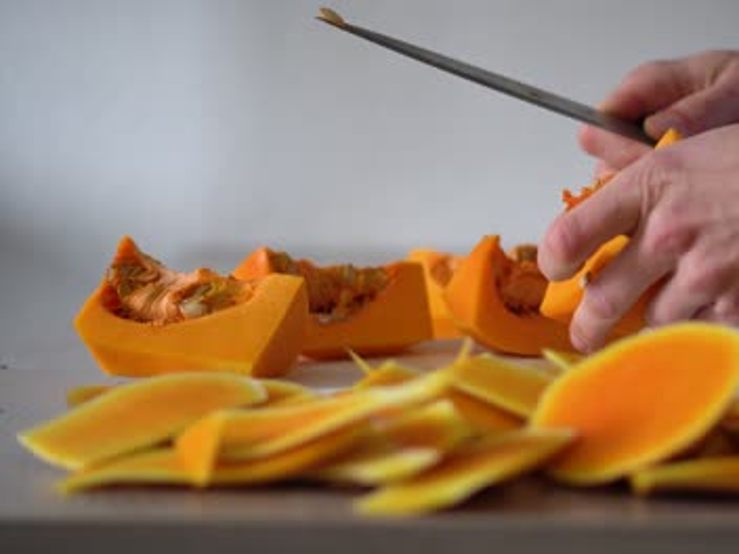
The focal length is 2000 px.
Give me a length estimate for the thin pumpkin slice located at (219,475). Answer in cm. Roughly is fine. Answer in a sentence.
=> It comes to about 10 cm.
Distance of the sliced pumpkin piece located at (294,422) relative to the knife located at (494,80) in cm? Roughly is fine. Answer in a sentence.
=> The distance is about 36 cm.
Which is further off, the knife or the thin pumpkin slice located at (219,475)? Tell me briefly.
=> Farther: the knife
